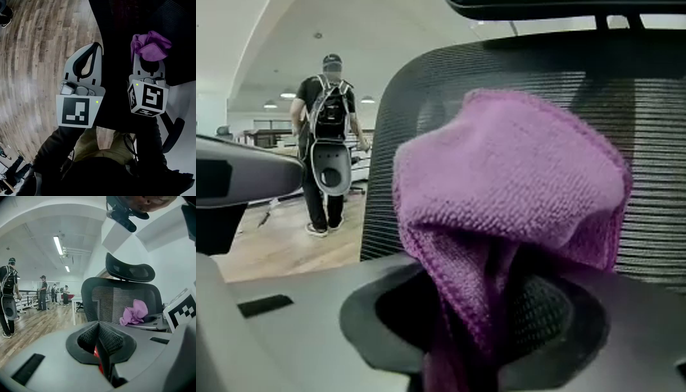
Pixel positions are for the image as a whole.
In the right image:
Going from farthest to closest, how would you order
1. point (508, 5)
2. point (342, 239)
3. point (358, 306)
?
point (342, 239), point (508, 5), point (358, 306)

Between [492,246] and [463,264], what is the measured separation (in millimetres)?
13

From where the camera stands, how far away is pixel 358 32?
3.180 m

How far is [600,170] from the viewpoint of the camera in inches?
2.20

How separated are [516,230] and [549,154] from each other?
0.027 meters

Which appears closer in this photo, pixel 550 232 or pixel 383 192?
pixel 550 232

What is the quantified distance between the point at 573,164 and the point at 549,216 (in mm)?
20

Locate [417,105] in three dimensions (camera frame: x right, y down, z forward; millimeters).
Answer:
(-24, -81, 166)

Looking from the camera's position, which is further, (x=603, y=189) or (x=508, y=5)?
(x=508, y=5)

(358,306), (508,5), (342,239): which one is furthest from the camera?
(342,239)

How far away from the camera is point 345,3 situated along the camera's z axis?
2328mm

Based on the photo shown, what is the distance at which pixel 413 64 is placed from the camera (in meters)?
0.180

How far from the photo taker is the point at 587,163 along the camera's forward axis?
0.183 ft

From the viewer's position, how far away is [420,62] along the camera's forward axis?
175mm

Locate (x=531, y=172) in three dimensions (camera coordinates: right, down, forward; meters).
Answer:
(0.028, -0.007, 0.057)

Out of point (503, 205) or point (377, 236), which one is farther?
point (377, 236)

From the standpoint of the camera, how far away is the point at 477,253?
76 millimetres

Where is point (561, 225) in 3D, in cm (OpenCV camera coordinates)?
(3.8, 1.1, 5.6)

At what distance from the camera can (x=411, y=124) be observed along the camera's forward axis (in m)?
0.166

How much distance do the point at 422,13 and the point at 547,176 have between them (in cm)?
433.2

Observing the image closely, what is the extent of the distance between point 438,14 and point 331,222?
12.625 feet

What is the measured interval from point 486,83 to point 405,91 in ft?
0.287

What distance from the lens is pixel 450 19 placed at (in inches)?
112.84
